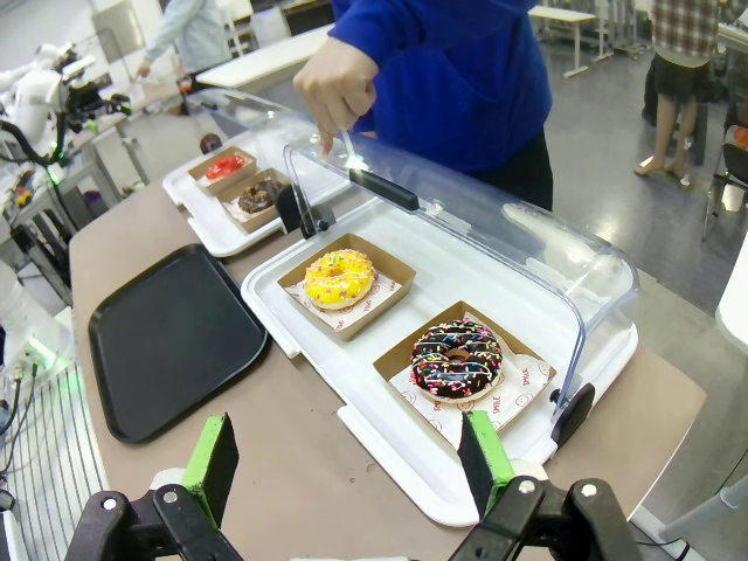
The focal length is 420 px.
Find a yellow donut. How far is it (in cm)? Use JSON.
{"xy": [339, 279], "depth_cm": 53.0}
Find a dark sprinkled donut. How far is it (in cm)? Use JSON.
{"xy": [456, 359], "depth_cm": 42.3}
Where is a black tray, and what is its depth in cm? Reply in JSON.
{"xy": [175, 333], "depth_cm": 58.7}
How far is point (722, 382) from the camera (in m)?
1.030
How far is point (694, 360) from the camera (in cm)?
111.8
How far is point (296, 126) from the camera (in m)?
0.576
